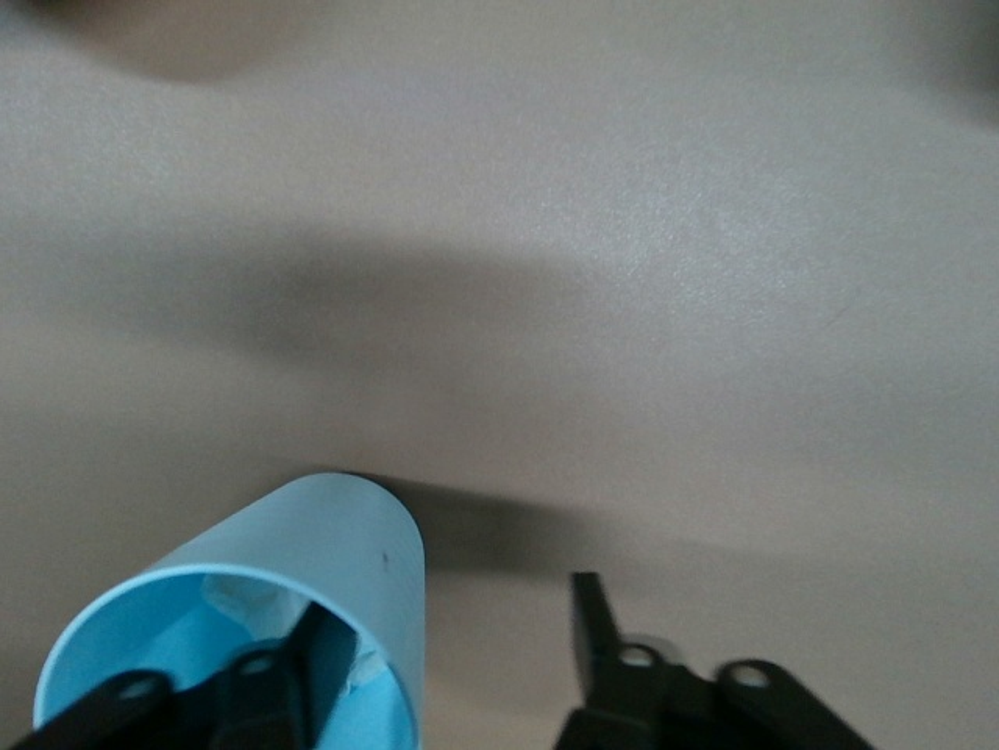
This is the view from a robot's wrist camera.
- Where does the light-blue cup sit relative to the end effector, in its frame, along all three axes?
[A] 2.9 cm right, 2.5 cm down, 2.1 cm back
[B] 2.9 cm right, 2.5 cm up, 2.1 cm back
[C] 2.9 cm left, 2.5 cm up, 2.1 cm back
[D] 2.9 cm left, 2.5 cm down, 2.1 cm back
- [C] 2.9 cm left, 2.5 cm up, 2.1 cm back
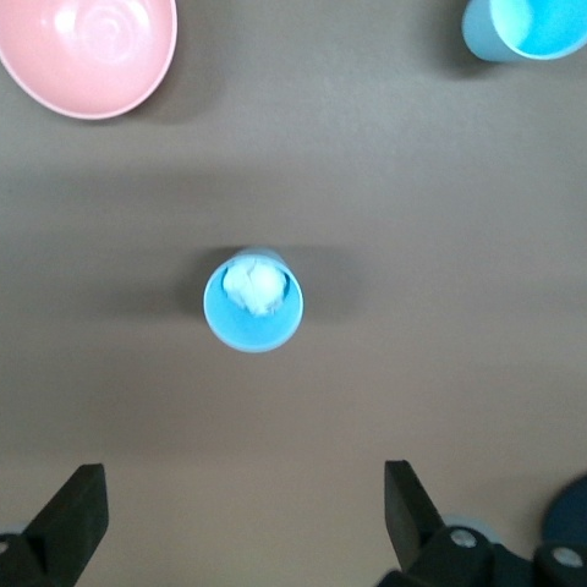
- Where does the light-blue cup located at (x=542, y=37) sit relative to the end effector, in its frame, along all three axes?
[A] 21.1 cm left, 23.0 cm down, 21.4 cm forward
[B] 21.1 cm right, 23.0 cm down, 21.4 cm forward
[C] 21.1 cm left, 23.0 cm up, 21.4 cm forward
[D] 21.1 cm right, 23.0 cm up, 21.4 cm forward
- [D] 21.1 cm right, 23.0 cm up, 21.4 cm forward
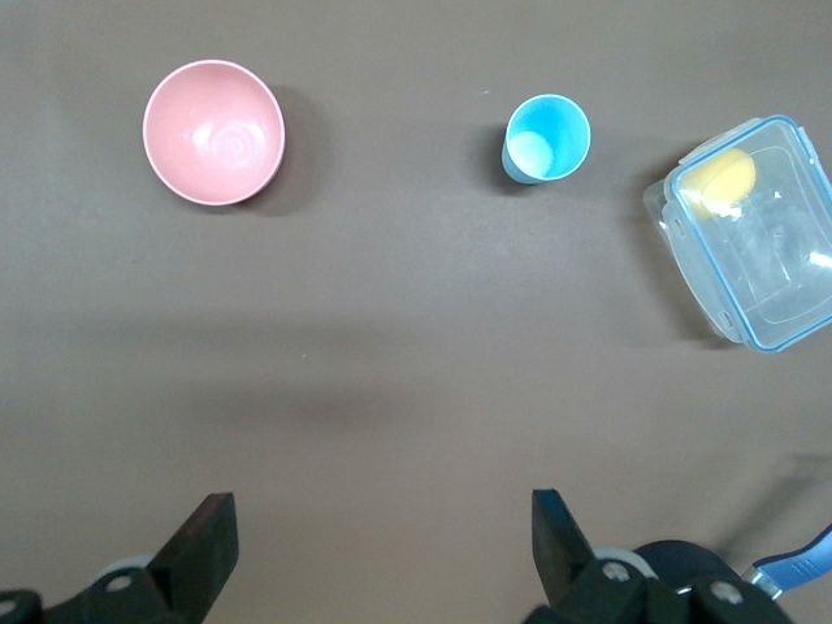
- Where does the light-blue cup sit relative to the end effector, in its frame, along all three axes?
[A] 14.6 cm left, 20.3 cm down, 37.3 cm forward
[B] 14.6 cm right, 20.3 cm down, 37.3 cm forward
[C] 14.6 cm left, 20.3 cm up, 37.3 cm forward
[D] 14.6 cm right, 20.3 cm up, 37.3 cm forward
- [D] 14.6 cm right, 20.3 cm up, 37.3 cm forward
